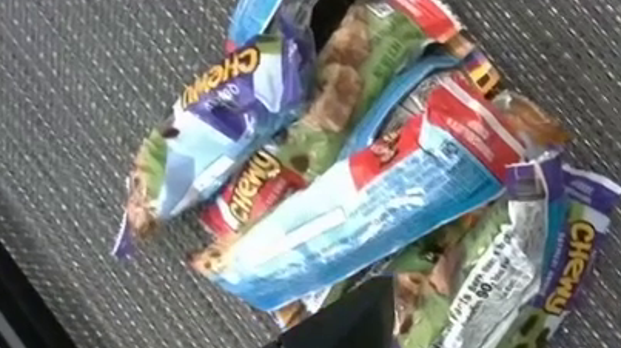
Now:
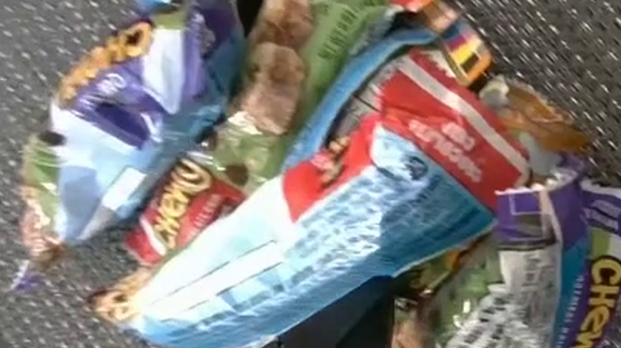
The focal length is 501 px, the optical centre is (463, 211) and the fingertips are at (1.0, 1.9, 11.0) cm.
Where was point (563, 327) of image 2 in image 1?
[549, 269]
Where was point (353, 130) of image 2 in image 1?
[398, 127]
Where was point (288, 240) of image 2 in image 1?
[353, 205]
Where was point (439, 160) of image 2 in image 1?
[466, 145]
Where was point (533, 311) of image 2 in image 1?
[529, 246]
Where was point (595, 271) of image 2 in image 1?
[573, 231]
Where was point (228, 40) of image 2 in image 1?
[308, 61]
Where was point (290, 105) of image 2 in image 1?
[347, 110]
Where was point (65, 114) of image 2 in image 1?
[186, 114]
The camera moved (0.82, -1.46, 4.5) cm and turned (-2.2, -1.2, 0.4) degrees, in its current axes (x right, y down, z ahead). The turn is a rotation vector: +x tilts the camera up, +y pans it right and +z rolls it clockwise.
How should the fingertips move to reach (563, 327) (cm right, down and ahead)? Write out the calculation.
In image 1: (549, 269)
Lens distortion: small
Corrected for the turn = (549, 269) rotated by (2.2, 1.2, -0.4) degrees = (560, 249)
Shift in y = 249 - 327 = -78 px
Pixels from centre = 249 - 211 = 38 px
Depth = (focal length * move down - pixels from centre * move ahead) / shift = (501 * (-1.46) - 38 * 4.5) / (-78) = (-731.46 - 171) / (-78) = -902.46 / (-78) = 11.6 cm
Right of the camera = (x - centre x) * depth / focal length = (563 - 463) * 11.6 / 501 = 2.3 cm
Down from the camera = (y - centre y) * depth / focal length = (327 - 211) * 11.6 / 501 = 2.7 cm
Offset = (right, down, depth) - fingertips = (2.3, 2.7, 11.6) - (1.0, 1.9, 11.0) = (1.3, 0.8, 0.6) cm
Between the fingers? yes
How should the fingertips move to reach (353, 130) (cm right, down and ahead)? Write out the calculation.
In image 1: (398, 127)
Lens distortion: small
Corrected for the turn = (398, 127) rotated by (2.2, 1.2, -0.4) degrees = (408, 108)
Shift in x = 408 - 353 = 55 px
Pixels from centre = 408 - 463 = -55 px
Depth = (focal length * move right - pixels from centre * move ahead) / shift = (501 * 0.82 - (-55) * 4.5) / 55 = (410.82 - (-247.5)) / 55 = 658.32 / 55 = 12.0 cm
Right of the camera = (x - centre x) * depth / focal length = (353 - 463) * 12.0 / 501 = -2.6 cm
Down from the camera = (y - centre y) * depth / focal length = (130 - 211) * 12.0 / 501 = -1.9 cm
Offset = (right, down, depth) - fingertips = (-2.6, -1.9, 12.0) - (1.0, 1.9, 11.0) = (-3.6, -3.8, 1.0) cm
Between the fingers? no
